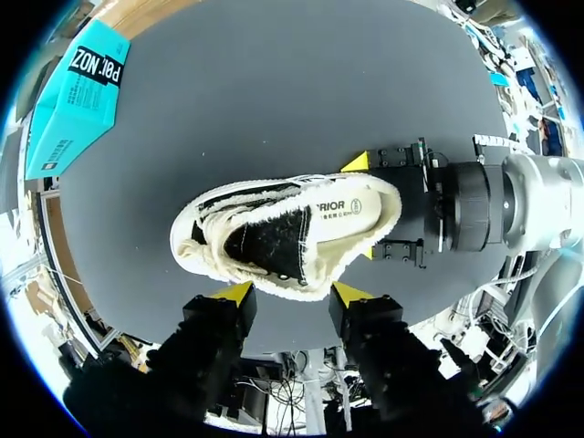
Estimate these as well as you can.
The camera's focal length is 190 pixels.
The z-distance from the camera to the spot at pixel (x=392, y=248) is 0.187 metres.
Of the pair the spot at pixel (x=289, y=287) and the spot at pixel (x=396, y=85), the one farther out is the spot at pixel (x=396, y=85).
The spot at pixel (x=180, y=300) is at a depth of 0.254 metres.
The spot at pixel (x=255, y=171) sits 0.221 metres from the camera.
A straight line from the spot at pixel (x=180, y=300) to the spot at pixel (x=255, y=171) would be 0.242 metres long.
The spot at pixel (x=392, y=248) and the spot at pixel (x=289, y=287) are 0.121 metres apart.
The depth of the spot at pixel (x=277, y=181) is 0.200 metres.
From the lens, the spot at pixel (x=403, y=180) is about 0.223 metres away.
